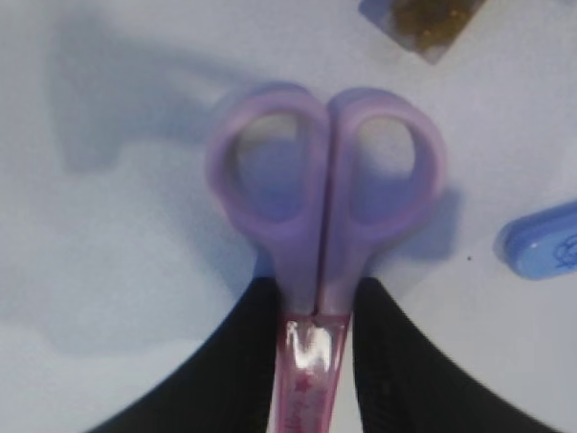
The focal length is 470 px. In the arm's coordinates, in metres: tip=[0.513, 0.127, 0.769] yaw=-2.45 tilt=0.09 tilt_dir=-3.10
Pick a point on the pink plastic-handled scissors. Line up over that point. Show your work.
Pink plastic-handled scissors: at (320, 248)
Where the gripper would land: (316, 319)
Error right in the image ≈ 0.000 m
Error up in the image ≈ 0.021 m
Image right, in the arm's axes = (cos(yaw), sin(yaw)) = (cos(-2.45), sin(-2.45)) = (-0.770, -0.638)
Image up, in the arm's axes = (-sin(yaw), cos(yaw)) = (0.638, -0.770)
Move = error right × image right + error up × image up = 0.000 × (-0.770, -0.638) + 0.021 × (0.638, -0.770) = (0.013, -0.016) m
Target = tip + move = (0.513, 0.127) + (0.013, -0.016) = (0.526, 0.111) m
Length of the move = √(0.013² + (-0.016)²) = 0.021 m
Lined up before moving (within 0.02 m)? 0.021 ≥ 0.02, so no
